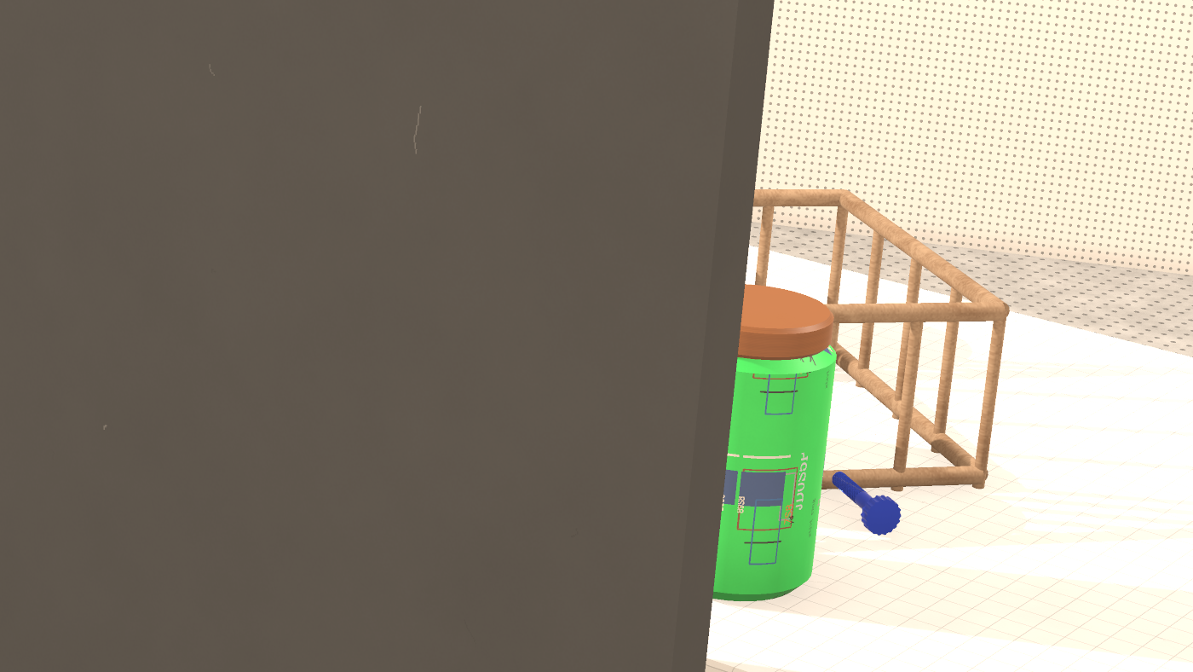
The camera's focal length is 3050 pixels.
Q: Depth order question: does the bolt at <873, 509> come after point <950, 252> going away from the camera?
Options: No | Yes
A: No
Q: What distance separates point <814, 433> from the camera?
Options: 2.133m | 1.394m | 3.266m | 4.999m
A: 1.394m
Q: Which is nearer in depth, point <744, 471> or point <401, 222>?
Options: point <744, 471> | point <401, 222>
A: point <401, 222>
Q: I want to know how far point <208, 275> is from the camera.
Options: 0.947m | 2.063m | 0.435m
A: 0.947m
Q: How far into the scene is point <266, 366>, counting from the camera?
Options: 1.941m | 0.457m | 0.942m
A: 0.942m
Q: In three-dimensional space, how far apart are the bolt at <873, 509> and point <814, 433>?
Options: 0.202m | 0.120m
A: 0.120m
